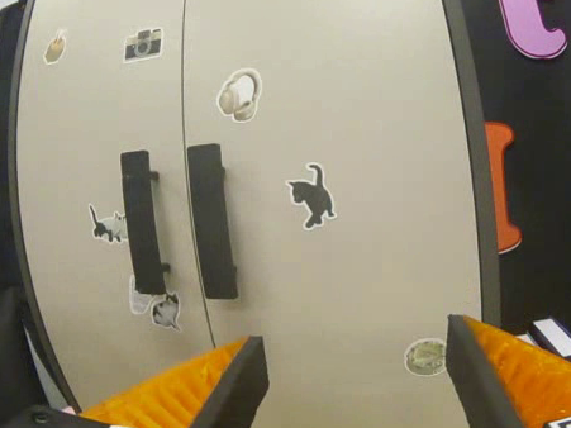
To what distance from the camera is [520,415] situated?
78 mm

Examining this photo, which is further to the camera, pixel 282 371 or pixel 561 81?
pixel 561 81

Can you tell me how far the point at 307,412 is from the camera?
13.84 inches

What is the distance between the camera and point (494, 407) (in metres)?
0.086

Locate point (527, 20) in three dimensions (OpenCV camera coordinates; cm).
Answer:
(52.9, -47.5, 68.1)

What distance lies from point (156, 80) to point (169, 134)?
65 mm

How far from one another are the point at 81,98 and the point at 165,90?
11.2 cm

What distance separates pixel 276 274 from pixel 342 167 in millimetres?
116

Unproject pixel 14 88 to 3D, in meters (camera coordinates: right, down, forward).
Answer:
(-0.356, -0.162, 0.412)

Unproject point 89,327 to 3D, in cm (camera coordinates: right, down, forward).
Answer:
(-22.5, 15.1, 40.9)

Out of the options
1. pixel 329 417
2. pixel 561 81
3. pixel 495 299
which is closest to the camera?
pixel 495 299

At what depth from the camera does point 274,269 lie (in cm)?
34.4

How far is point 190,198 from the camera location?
0.355 m

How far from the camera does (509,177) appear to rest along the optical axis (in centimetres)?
74.5

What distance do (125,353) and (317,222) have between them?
10.71 inches

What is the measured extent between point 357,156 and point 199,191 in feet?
0.443

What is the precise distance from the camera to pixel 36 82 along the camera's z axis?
1.335 ft

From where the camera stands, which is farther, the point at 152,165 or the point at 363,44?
the point at 152,165

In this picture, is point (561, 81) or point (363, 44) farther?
point (561, 81)

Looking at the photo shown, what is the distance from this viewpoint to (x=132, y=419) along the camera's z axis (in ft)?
0.309

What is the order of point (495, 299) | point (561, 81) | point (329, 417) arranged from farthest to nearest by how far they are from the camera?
point (561, 81) → point (329, 417) → point (495, 299)

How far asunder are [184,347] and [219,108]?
26.2 centimetres

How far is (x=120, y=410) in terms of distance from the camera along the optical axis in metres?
0.098
